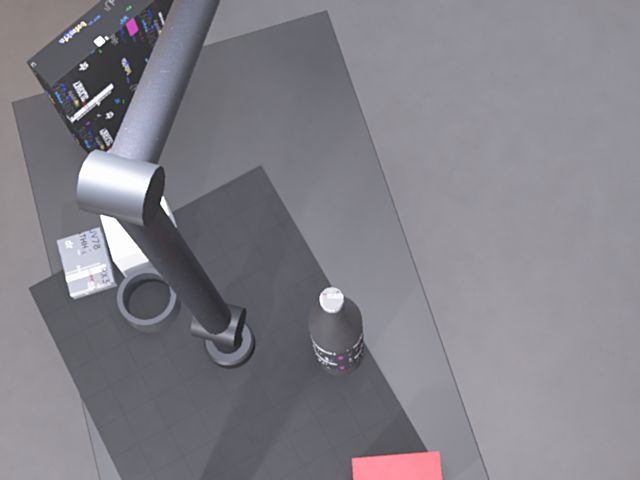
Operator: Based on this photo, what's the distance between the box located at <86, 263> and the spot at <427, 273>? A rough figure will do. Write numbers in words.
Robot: One hundred six centimetres.
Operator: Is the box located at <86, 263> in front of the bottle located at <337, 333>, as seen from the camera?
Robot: No.
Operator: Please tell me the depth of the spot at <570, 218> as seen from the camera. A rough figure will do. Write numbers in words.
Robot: Two hundred seventy-one centimetres.
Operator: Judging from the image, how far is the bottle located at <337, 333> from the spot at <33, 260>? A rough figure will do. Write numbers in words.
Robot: One hundred thirty-eight centimetres.
